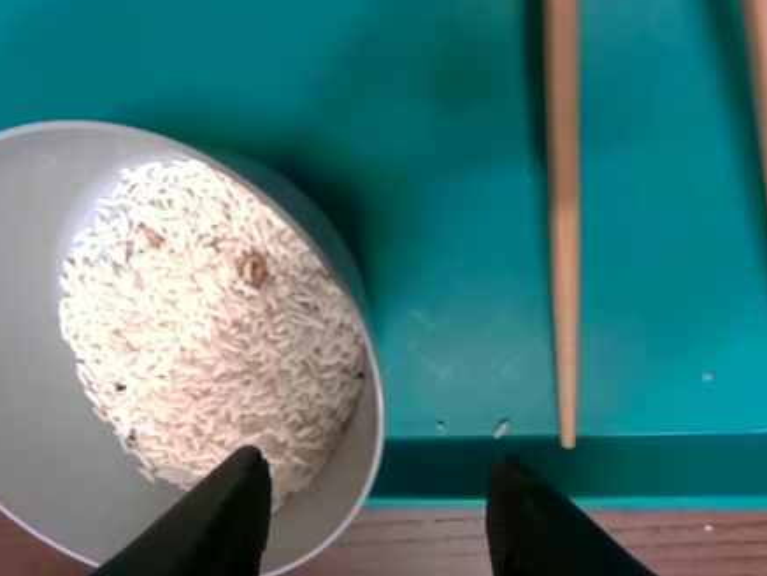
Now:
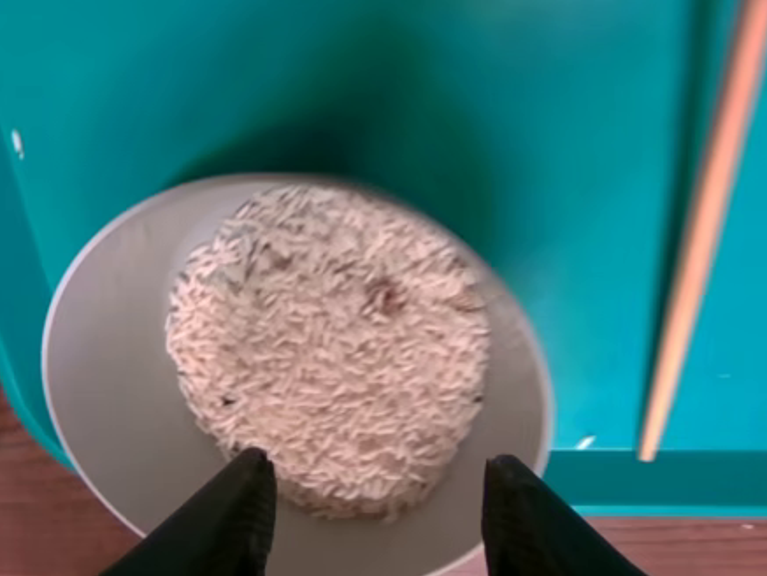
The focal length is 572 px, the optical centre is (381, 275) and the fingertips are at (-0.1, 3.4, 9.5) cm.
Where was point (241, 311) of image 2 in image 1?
[125, 292]
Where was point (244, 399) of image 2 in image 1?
[133, 383]
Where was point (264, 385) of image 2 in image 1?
[149, 367]
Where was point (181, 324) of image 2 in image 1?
[74, 309]
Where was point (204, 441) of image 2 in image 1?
[101, 429]
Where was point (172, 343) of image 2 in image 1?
[67, 329]
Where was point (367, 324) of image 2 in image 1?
[240, 298]
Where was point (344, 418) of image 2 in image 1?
[225, 399]
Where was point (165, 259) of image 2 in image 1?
[50, 240]
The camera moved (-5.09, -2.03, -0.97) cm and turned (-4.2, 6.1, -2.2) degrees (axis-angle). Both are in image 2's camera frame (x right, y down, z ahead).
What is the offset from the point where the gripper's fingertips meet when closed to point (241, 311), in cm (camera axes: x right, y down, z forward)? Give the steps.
Same point in image 1: (125, 292)
Lens distortion: small
Corrected for the turn = (125, 292) rotated by (4.2, -6.1, 2.2) degrees = (48, 238)
Disparity in x = 48 - 241 = -193 px
Pixels from centre = 48 - 381 = -333 px
Depth = (focal length · move right - pixels from centre · move ahead) / disparity = (572 · (-5.09) - (-333) · (-0.97)) / (-193) = (-2911.48 - 323.01) / (-193) = -3234.49 / (-193) = 16.8 cm
Right of the camera = (x - centre x) · depth / focal length = (241 - 381) · 16.8 / 572 = -4.1 cm
Down from the camera = (y - centre y) · depth / focal length = (311 - 275) · 16.8 / 572 = 1.1 cm
Offset = (right, down, depth) - fingertips = (-4.1, 1.1, 16.8) - (-0.1, 3.4, 9.5) = (-4.0, -2.3, 7.3) cm
Between the fingers? no
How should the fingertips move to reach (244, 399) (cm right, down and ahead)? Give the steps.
Same point in image 1: (133, 383)
Lens distortion: small
Corrected for the turn = (133, 383) rotated by (4.2, -6.1, 2.2) degrees = (57, 334)
Disparity in x = 57 - 244 = -187 px
Pixels from centre = 57 - 381 = -324 px
Depth = (focal length · move right - pixels from centre · move ahead) / disparity = (572 · (-5.09) - (-324) · (-0.97)) / (-187) = (-2911.48 - 314.28) / (-187) = -3225.76 / (-187) = 17.3 cm
Right of the camera = (x - centre x) · depth / focal length = (244 - 381) · 17.3 / 572 = -4.1 cm
Down from the camera = (y - centre y) · depth / focal length = (399 - 275) · 17.3 / 572 = 3.8 cm
Offset = (right, down, depth) - fingertips = (-4.1, 3.8, 17.3) - (-0.1, 3.4, 9.5) = (-4.0, 0.4, 7.8) cm
Between the fingers? no
